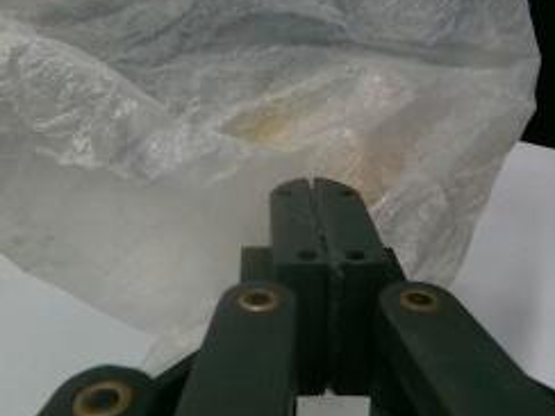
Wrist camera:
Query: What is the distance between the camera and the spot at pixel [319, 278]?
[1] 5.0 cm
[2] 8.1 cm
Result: [2] 8.1 cm
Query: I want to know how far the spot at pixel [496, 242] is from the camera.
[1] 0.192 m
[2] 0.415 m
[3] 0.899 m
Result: [2] 0.415 m
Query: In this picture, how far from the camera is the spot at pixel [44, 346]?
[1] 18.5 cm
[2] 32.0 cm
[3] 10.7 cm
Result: [2] 32.0 cm
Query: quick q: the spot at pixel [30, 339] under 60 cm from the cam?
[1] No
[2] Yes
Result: [2] Yes
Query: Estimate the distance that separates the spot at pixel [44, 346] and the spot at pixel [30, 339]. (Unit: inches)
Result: 0.5 in.
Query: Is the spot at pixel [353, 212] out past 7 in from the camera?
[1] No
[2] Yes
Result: [1] No
